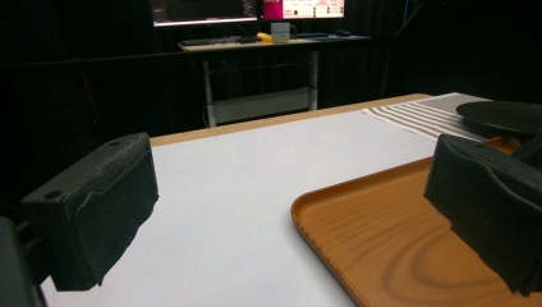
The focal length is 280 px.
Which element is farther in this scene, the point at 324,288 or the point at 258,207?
the point at 258,207

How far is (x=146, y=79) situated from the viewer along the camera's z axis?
1.567 metres

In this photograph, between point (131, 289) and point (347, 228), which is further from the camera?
point (347, 228)

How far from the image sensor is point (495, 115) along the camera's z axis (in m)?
0.474

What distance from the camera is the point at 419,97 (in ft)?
2.285

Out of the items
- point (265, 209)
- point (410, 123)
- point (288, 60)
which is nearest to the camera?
point (265, 209)

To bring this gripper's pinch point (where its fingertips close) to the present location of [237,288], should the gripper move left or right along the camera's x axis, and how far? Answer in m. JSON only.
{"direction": "left", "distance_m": 0.035}

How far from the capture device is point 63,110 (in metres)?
1.336

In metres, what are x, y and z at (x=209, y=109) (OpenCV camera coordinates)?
(-0.390, -0.279, 1.743)

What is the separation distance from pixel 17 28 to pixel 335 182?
5.382ft

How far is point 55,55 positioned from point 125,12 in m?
0.395

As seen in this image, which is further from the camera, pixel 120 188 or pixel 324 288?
pixel 324 288

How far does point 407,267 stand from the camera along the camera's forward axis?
209 mm

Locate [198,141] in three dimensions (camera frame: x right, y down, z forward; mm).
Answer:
(-121, -21, 462)

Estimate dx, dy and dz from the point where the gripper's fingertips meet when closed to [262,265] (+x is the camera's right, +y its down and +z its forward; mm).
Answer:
(-17, 87, 108)

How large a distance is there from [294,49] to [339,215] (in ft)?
3.690

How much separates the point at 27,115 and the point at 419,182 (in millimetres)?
1623

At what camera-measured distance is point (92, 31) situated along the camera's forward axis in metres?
1.363

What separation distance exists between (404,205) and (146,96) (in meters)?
1.626

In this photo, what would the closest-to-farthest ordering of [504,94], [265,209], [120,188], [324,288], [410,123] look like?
[120,188] < [324,288] < [265,209] < [410,123] < [504,94]

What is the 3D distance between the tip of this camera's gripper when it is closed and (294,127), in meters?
0.405

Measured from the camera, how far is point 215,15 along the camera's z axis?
1.546m

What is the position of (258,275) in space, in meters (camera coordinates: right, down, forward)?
(-0.009, 0.093, 0.210)

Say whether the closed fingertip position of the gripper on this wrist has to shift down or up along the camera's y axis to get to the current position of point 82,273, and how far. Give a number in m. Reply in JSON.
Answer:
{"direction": "down", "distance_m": 0.026}

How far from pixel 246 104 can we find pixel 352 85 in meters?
0.923

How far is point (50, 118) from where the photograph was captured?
131.7 centimetres

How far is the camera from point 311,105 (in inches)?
71.52
